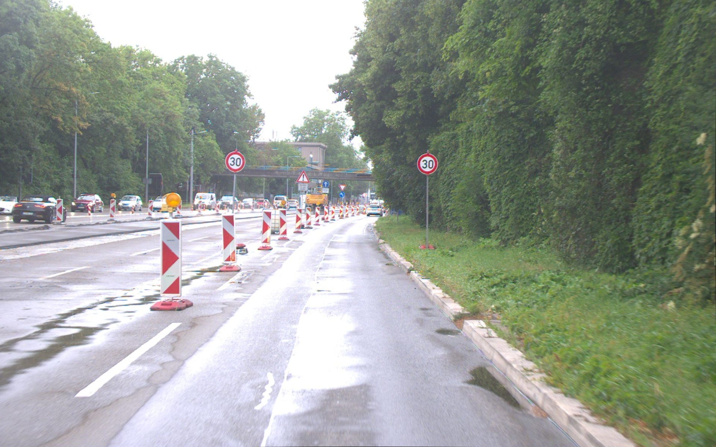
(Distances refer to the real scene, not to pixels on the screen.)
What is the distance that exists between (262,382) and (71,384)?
1.55 metres

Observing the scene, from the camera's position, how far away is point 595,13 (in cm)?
2013

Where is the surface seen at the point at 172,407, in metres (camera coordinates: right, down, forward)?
(-1.35, 1.38, 9.40)

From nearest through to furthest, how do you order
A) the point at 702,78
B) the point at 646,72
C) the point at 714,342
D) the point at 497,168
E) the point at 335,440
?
the point at 335,440 < the point at 714,342 < the point at 702,78 < the point at 646,72 < the point at 497,168

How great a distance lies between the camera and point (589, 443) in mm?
7851

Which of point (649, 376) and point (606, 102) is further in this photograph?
point (606, 102)

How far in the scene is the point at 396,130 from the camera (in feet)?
202

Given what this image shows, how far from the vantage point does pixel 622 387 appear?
8.70 metres

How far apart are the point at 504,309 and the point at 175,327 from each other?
4282 mm

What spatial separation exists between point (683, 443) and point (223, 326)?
8562 mm

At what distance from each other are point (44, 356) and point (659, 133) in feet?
43.1

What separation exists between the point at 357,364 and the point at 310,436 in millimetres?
3790

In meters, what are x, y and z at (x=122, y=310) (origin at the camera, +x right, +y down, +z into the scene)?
(-3.24, 1.27, 17.80)

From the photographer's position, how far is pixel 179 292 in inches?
709

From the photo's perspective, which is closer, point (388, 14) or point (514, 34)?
point (514, 34)

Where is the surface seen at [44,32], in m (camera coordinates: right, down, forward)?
(-18.32, -10.94, 75.34)

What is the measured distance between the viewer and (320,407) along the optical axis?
31.7 feet

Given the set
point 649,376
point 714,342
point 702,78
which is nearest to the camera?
point 649,376

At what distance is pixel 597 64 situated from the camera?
20.2 m

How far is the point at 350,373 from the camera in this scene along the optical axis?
11388mm

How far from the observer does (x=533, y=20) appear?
21.4 meters

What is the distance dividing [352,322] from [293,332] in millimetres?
1485

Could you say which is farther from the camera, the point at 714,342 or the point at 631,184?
the point at 631,184
